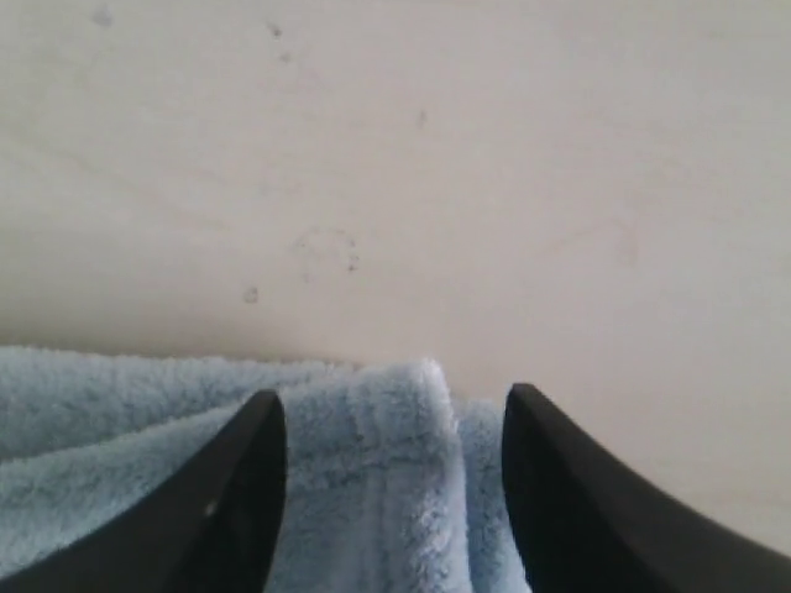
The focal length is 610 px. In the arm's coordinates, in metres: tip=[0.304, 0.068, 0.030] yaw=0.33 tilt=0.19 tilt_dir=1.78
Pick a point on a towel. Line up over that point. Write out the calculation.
Towel: pixel (370, 481)
Where the gripper would land: (388, 396)
Error right in the image ≈ -0.004 m
Error up in the image ≈ -0.019 m
Image right, in the arm's axes = (cos(yaw), sin(yaw)) = (cos(0.33), sin(0.33)) = (0.946, 0.324)
Image up, in the arm's axes = (-sin(yaw), cos(yaw)) = (-0.324, 0.946)
Move = error right * image right + error up * image up = -0.004 * (0.946, 0.324) + (-0.019) * (-0.324, 0.946) = (0.002, -0.019) m
New position = tip + move = (0.304, 0.068) + (0.002, -0.019) = (0.306, 0.049) m
Distance to move = sqrt(0.002^2 + (-0.019)^2) = 0.019 m
Lined up before the move (within 0.02 m)? 0.019 < 0.02, so yes
